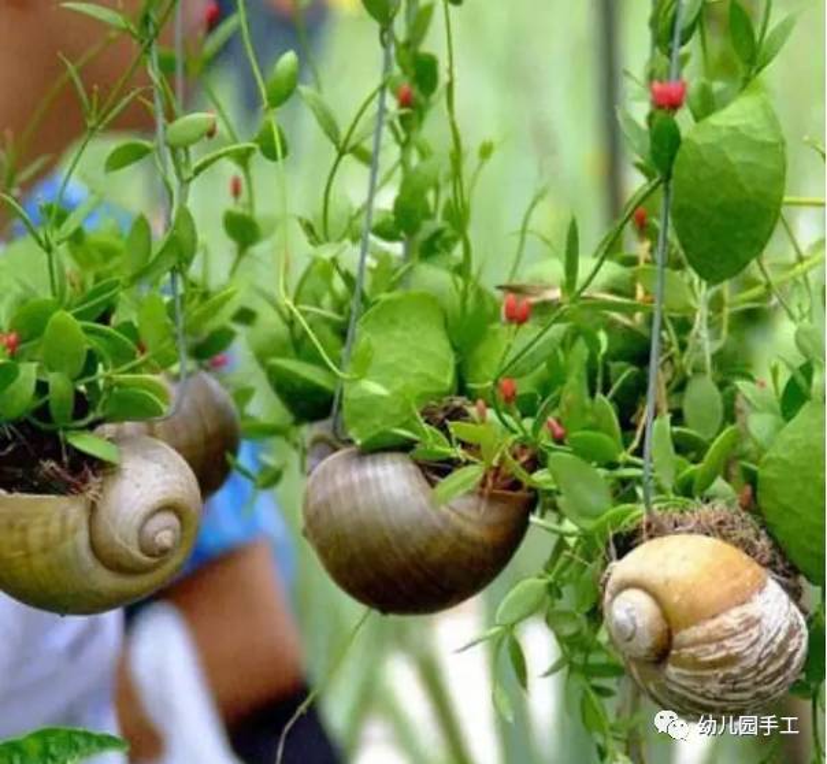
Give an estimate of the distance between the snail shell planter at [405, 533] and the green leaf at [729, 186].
They're about 5.0 inches apart.
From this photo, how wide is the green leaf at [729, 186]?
Maybe 1.1 inches.
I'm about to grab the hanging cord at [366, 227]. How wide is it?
Just about 0.1 inches.
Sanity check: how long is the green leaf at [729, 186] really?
I'd guess 1.9 inches.
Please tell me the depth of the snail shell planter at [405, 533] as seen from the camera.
Close to 31.9 inches.
